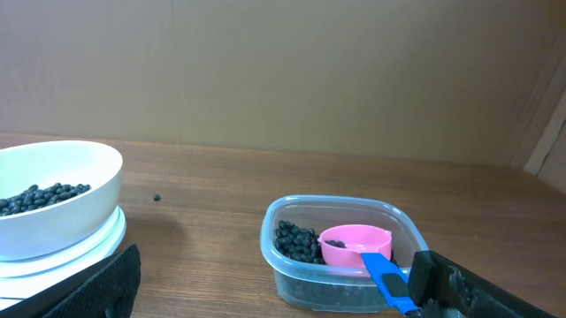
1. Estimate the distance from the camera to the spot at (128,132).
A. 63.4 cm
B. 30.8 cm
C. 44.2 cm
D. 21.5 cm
A.
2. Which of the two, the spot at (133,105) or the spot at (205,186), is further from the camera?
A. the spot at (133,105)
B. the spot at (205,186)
A.
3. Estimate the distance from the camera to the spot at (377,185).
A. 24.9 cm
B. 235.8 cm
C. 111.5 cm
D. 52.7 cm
D.
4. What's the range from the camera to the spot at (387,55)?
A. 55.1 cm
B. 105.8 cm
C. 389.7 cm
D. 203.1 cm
A.
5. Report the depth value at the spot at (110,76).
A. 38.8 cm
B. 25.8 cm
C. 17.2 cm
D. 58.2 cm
D.
